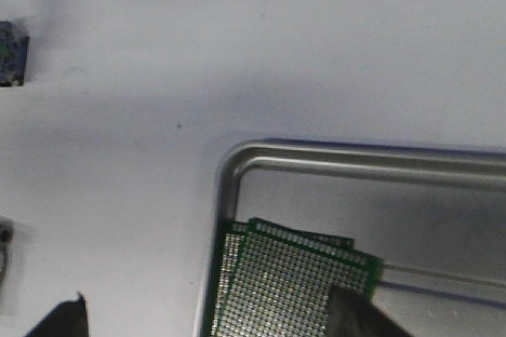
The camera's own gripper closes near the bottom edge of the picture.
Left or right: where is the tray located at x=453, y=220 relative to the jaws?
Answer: right
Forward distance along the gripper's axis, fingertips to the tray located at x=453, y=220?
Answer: 96 mm
